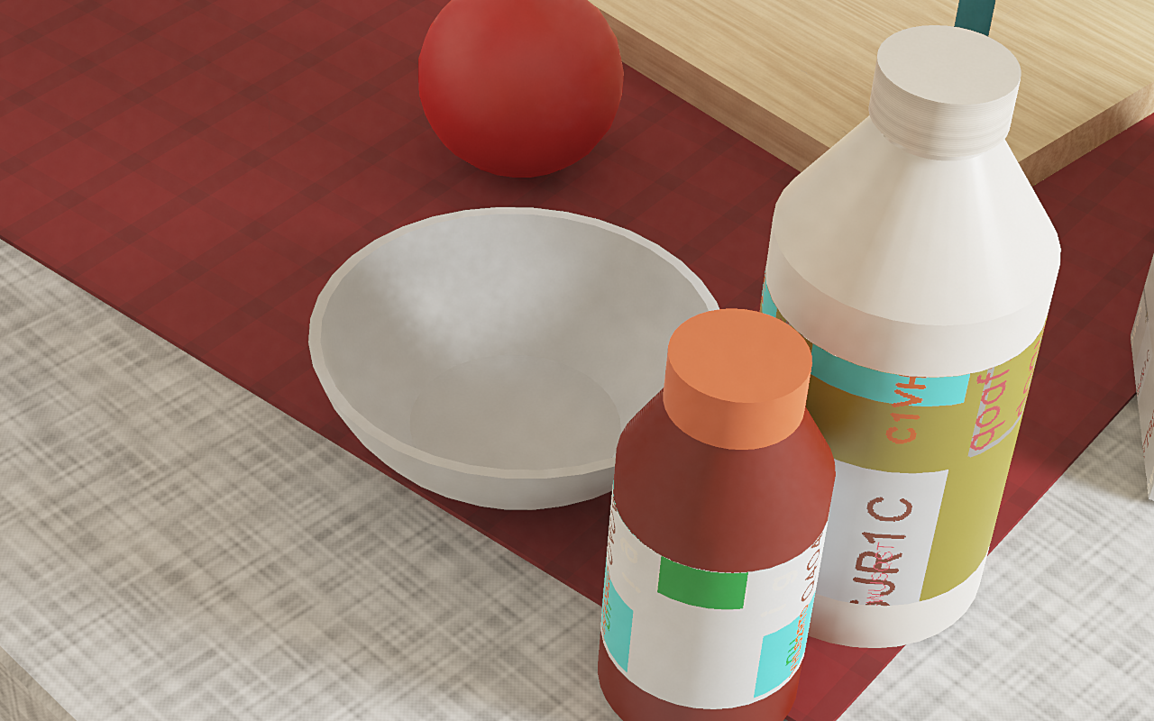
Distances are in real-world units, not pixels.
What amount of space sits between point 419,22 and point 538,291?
0.166 m

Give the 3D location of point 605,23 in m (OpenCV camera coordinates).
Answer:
(0.008, -0.100, 0.645)

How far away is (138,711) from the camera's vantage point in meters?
0.501

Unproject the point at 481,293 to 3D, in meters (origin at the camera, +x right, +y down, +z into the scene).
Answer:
(-0.026, -0.018, 0.595)

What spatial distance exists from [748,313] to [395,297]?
14.8 centimetres

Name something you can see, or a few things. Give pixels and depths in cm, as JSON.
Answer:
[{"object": "bowl", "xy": [501, 350], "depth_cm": 59.4}]

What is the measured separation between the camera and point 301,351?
597 mm

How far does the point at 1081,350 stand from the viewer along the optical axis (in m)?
0.615

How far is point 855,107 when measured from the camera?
2.217 ft

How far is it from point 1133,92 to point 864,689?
0.262 m

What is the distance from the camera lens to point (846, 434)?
0.484m

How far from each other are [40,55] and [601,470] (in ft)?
0.932

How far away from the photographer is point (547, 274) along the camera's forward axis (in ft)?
1.954

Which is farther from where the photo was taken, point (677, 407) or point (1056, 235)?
point (1056, 235)

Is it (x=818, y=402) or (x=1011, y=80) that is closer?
(x=1011, y=80)

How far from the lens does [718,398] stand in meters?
0.441

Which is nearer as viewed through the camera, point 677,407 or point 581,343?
point 677,407

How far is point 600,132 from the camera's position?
64.6 cm
